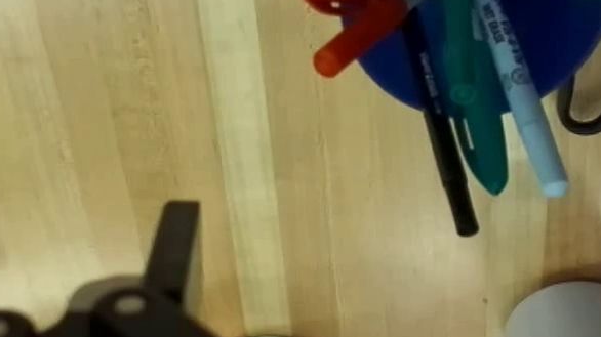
is the point at (x=212, y=81) closer than 15 cm to the camera
No.
Can you estimate how far the point at (x=328, y=210) is from the point at (x=484, y=334)? Round it.
Around 11 cm.
What's the range from the camera to the point at (x=534, y=271)? Round it.
Around 39 cm.
What's the range from the camera to the point at (x=242, y=184)? Round it.
Around 38 cm.
How far would I have to move to get from the point at (x=600, y=183) to the point at (x=242, y=184) in a straight line? Round it.
Around 17 cm.
